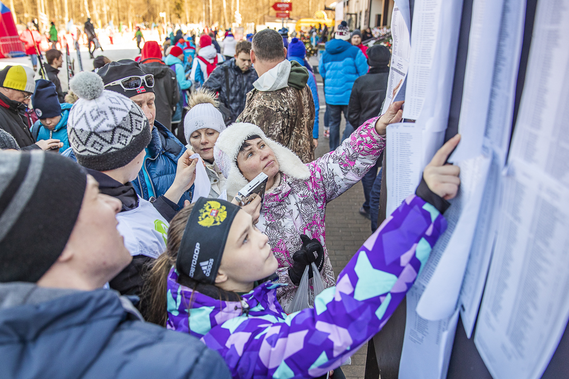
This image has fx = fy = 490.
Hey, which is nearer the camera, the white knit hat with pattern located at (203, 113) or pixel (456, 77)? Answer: Pixel (456, 77).
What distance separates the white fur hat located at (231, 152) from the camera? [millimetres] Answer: 1509 mm.
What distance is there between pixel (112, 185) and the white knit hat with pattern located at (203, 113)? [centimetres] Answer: 91.3 cm.
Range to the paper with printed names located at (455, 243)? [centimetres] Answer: 75.3 cm.
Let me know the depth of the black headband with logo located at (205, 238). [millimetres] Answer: 918 mm.
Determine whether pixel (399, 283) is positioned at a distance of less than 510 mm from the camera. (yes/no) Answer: No.
